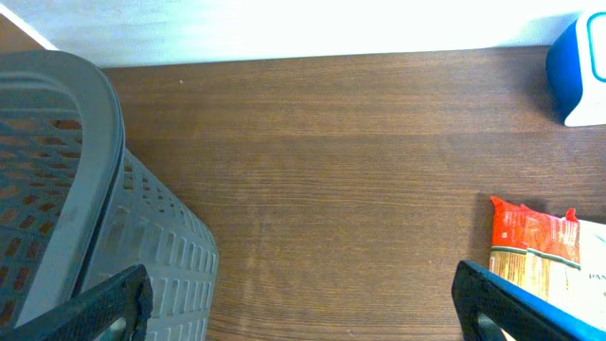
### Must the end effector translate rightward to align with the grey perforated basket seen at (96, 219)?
No.

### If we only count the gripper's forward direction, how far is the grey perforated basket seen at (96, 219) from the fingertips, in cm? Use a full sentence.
The approach-axis offset between the TCP and the grey perforated basket seen at (96, 219) is 4.6 cm.

